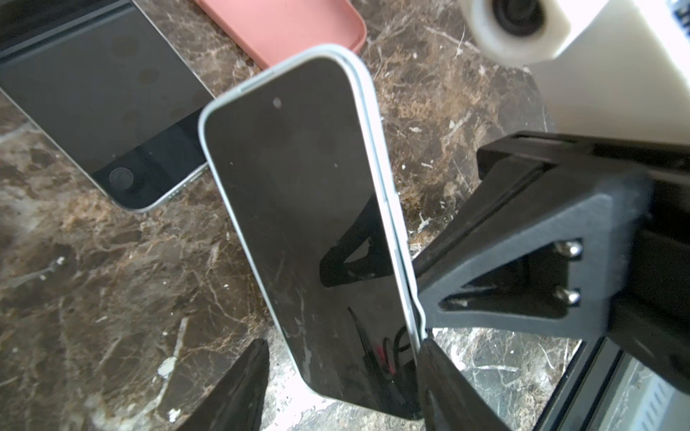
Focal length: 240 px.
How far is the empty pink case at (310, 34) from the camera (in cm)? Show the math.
True size ≈ 9.0 cm
Opposite edges: (228, 34), (366, 34)
Size in pixels = 366 − 228 = 138 px
Distance = focal length × true size / size in pixels = 240 × 9.0 / 138 = 15.7 cm
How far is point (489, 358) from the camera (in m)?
0.188
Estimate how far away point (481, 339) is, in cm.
18.7
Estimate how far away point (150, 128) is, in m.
0.125
